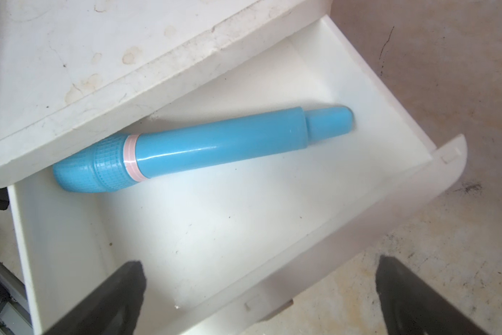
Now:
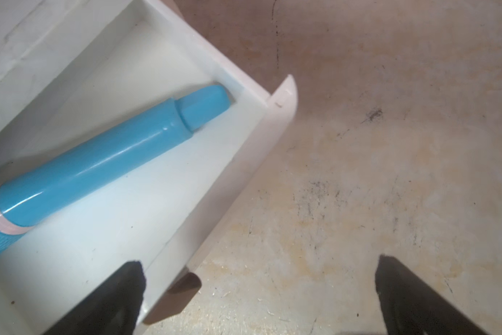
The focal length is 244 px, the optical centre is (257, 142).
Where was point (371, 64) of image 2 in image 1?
[479, 133]
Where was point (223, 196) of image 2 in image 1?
[365, 229]
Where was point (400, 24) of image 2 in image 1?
out of view
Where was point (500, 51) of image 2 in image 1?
out of view
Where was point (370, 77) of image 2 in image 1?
[475, 147]
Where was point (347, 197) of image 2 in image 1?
[421, 264]
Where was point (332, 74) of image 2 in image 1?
[431, 130]
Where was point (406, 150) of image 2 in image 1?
out of view
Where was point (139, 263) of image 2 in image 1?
on the gripper
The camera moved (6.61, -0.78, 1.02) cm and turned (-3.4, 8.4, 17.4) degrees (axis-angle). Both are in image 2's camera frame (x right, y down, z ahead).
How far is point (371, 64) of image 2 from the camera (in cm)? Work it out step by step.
Match in image 1: (479, 133)
Lens distortion: small, but non-square pixels can throw off triangulation
Depth ≈ 36.7 cm
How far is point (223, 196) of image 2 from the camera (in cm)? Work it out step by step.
Match in image 1: (365, 229)
Lens distortion: small, but non-square pixels can throw off triangulation
Depth ≈ 13.1 cm
